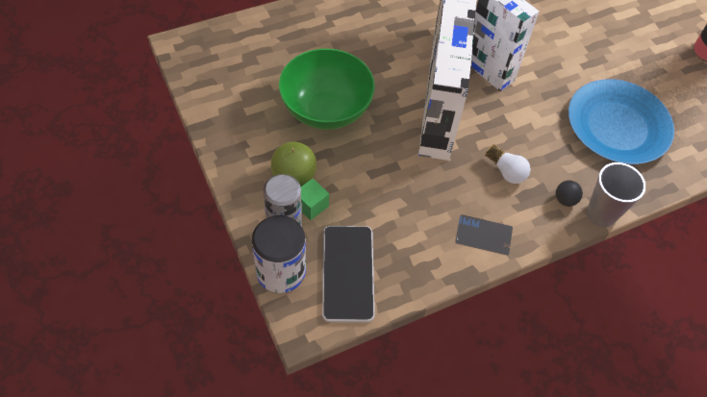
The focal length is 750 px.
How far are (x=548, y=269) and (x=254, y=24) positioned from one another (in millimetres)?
1235

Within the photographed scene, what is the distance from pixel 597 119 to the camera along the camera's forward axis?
1324mm

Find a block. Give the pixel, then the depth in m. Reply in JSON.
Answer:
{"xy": [314, 199], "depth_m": 1.169}

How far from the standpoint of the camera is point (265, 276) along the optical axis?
1.08m

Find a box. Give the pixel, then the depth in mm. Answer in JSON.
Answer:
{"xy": [500, 34], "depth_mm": 1262}

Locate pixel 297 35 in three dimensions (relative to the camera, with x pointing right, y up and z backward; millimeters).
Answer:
(-104, 304, -1400)

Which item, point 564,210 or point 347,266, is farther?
point 564,210

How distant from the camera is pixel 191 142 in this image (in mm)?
1267

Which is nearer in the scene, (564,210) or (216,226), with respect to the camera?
(564,210)

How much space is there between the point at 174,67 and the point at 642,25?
898 mm

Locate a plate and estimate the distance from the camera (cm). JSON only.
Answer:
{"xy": [621, 121], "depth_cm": 132.4}

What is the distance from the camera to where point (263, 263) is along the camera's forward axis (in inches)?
41.45

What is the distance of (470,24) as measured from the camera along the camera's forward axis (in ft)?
3.86

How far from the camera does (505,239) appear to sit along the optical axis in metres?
1.19

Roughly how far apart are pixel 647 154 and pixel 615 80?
161 mm

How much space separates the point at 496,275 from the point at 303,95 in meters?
0.46

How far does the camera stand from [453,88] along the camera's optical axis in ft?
3.65

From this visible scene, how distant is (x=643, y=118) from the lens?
52.36 inches

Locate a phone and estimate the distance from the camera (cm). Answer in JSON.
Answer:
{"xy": [348, 274], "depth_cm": 113.8}

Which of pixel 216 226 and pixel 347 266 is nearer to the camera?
pixel 347 266

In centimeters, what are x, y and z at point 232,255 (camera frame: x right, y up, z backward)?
(-35.1, -16.4, -219.6)
